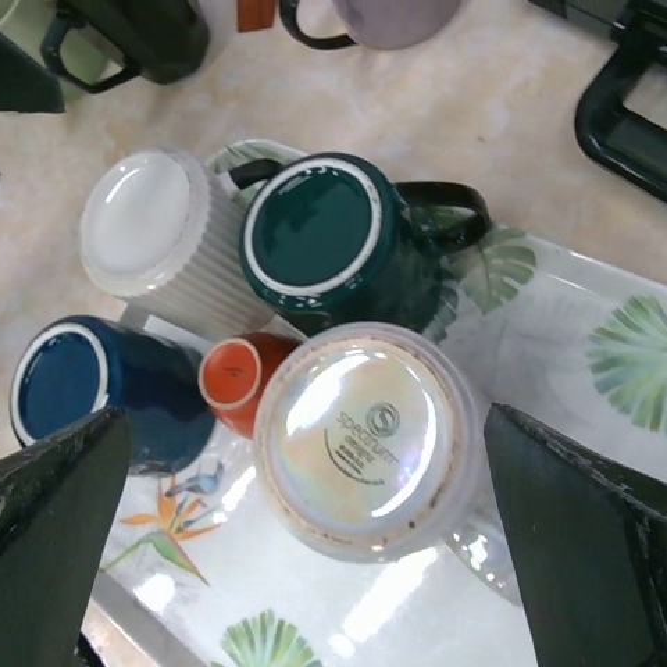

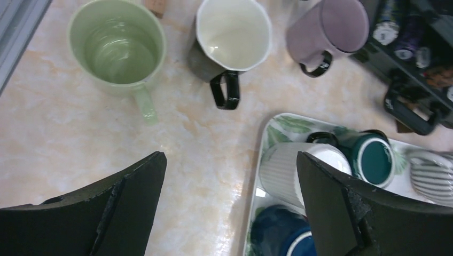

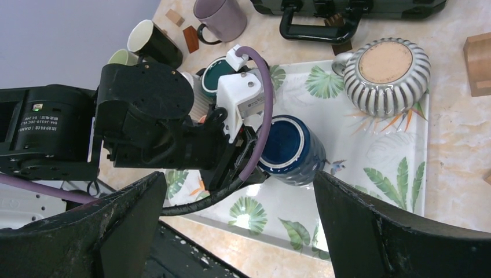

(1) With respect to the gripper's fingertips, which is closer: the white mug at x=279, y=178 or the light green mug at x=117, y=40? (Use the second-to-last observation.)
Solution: white mug
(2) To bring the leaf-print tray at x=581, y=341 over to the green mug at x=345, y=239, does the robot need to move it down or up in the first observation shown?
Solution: up
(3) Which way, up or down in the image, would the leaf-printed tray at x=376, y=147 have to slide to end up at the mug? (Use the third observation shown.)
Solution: up
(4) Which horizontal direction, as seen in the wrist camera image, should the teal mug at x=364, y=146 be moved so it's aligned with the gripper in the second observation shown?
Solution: left
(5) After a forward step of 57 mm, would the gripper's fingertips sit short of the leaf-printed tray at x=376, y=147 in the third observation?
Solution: Yes.
